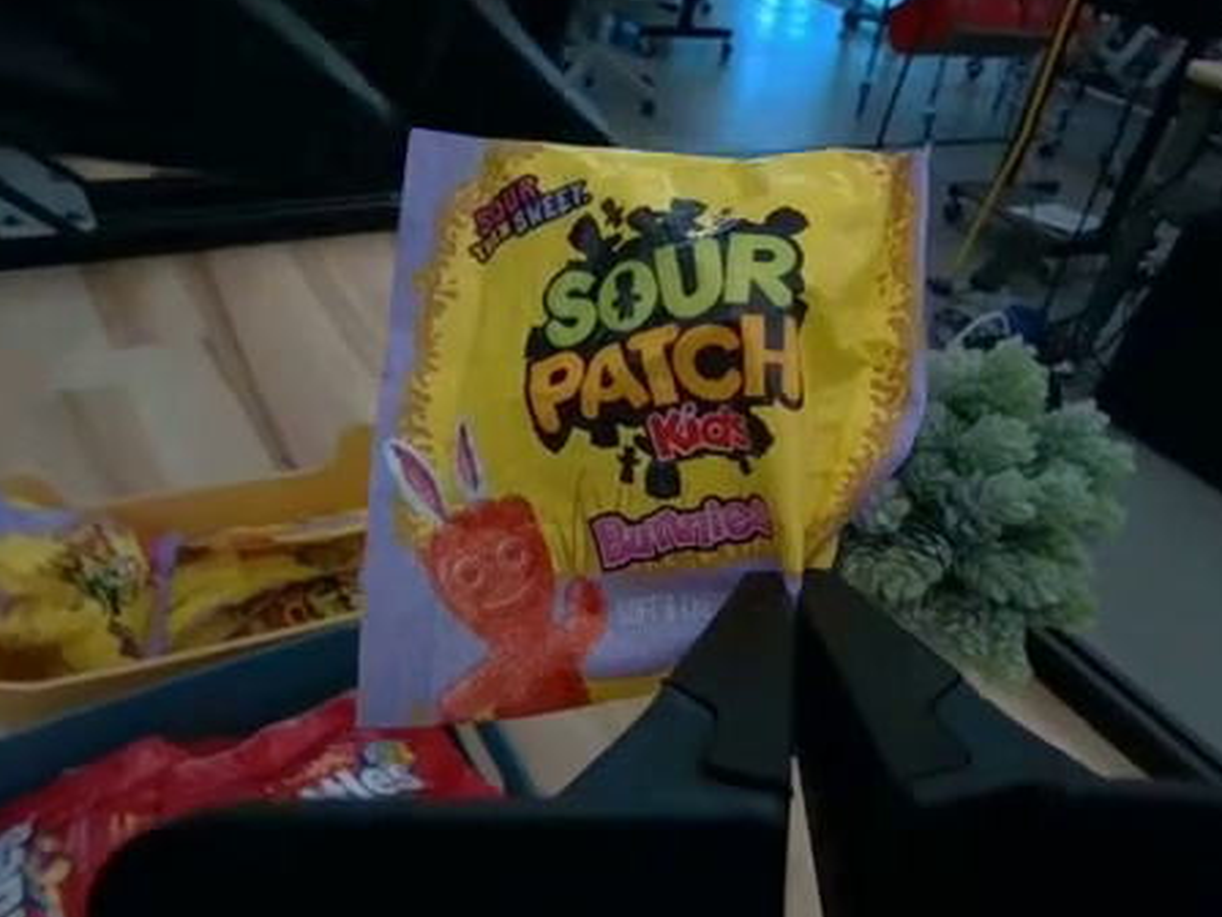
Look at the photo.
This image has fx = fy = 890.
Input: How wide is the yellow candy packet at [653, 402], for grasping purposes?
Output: about 6.9 cm
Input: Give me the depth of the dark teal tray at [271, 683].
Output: about 26.8 cm
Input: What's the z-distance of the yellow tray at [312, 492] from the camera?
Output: about 35.6 cm
